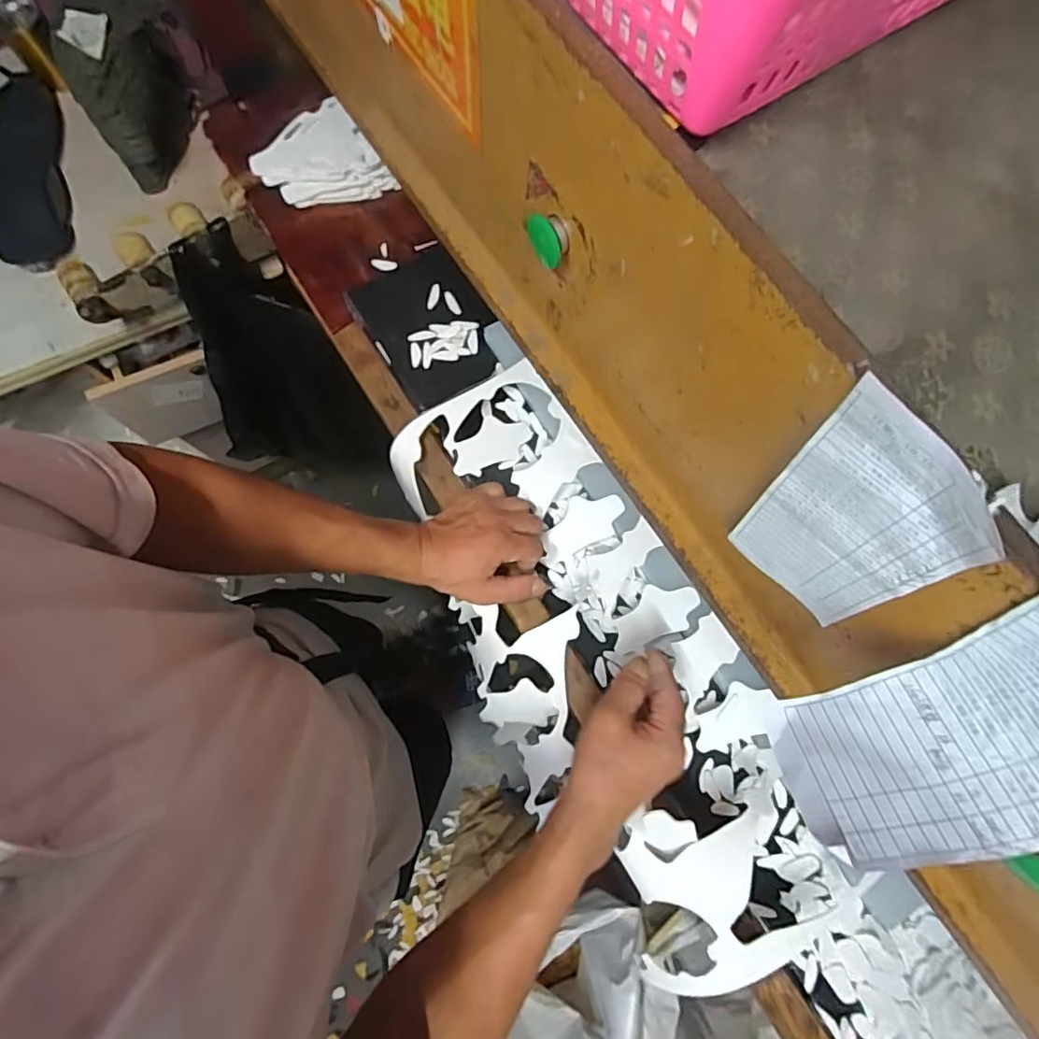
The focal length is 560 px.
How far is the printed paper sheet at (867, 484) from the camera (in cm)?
32.6
